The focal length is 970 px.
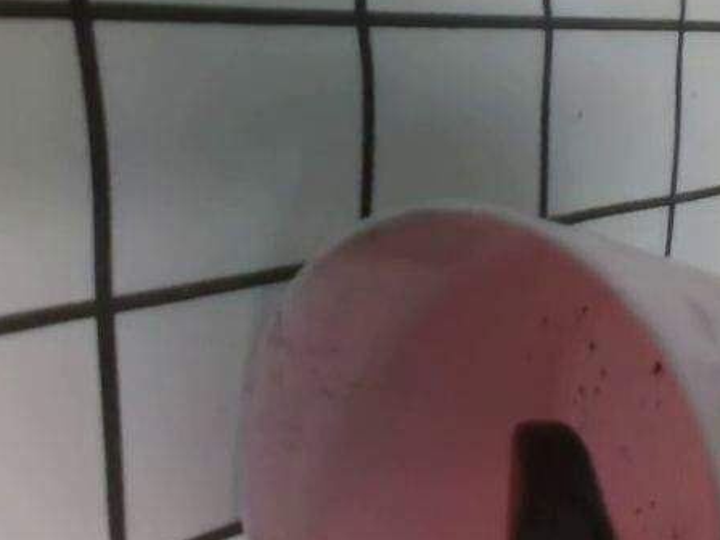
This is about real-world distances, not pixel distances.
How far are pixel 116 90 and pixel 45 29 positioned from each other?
0.048 ft

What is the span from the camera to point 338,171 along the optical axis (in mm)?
194

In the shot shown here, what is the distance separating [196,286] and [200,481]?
3.7cm

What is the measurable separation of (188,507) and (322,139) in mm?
74

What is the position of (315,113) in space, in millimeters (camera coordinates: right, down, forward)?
(-9, -31, 189)

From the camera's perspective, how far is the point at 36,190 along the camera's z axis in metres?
0.155

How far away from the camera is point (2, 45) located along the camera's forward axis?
149 millimetres

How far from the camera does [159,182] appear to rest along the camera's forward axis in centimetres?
16.9

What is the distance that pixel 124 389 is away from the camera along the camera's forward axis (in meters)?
0.169

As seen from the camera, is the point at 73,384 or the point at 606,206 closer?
the point at 73,384

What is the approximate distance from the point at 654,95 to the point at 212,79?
14.0 centimetres

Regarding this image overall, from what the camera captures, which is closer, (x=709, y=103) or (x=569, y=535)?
(x=569, y=535)

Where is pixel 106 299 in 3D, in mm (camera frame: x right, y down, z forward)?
(-43, 5, 165)

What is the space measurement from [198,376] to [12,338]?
3.6cm

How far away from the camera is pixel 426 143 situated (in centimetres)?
21.0

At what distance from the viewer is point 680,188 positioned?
0.911ft

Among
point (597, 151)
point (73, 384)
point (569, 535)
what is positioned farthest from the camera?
point (597, 151)

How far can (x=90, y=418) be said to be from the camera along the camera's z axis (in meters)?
0.166

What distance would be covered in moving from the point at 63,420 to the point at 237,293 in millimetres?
38

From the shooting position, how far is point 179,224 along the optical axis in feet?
0.565

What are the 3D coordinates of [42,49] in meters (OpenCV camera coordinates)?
(-0.050, -0.035, 0.153)

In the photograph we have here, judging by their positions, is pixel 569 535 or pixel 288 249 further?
pixel 288 249

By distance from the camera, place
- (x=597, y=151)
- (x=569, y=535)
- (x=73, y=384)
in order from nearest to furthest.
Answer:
1. (x=569, y=535)
2. (x=73, y=384)
3. (x=597, y=151)
